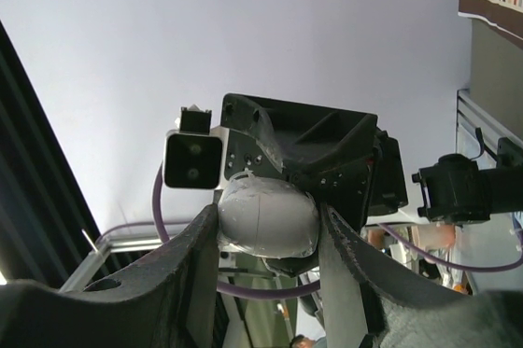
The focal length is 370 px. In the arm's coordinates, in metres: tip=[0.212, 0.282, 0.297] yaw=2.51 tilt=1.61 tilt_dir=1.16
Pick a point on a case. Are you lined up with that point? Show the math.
Case: at (267, 214)
Where the gripper would land, going straight down: right of the picture
Error right in the picture ≈ -0.012 m
Error up in the picture ≈ 0.006 m
Picture right, in the arm's axes = (cos(yaw), sin(yaw)) = (cos(2.51), sin(2.51)) = (-0.807, 0.590)
Picture up, in the arm's axes = (-sin(yaw), cos(yaw)) = (-0.590, -0.807)
Move = error right * picture right + error up * picture up = -0.012 * (-0.807, 0.590) + 0.006 * (-0.590, -0.807) = (0.006, -0.012) m
Target = tip + move = (0.212, 0.282) + (0.006, -0.012) = (0.218, 0.270) m
Distance to move = sqrt(0.006^2 + (-0.012)^2) = 0.013 m
Lined up (within 0.02 m)? 0.013 < 0.02, so yes
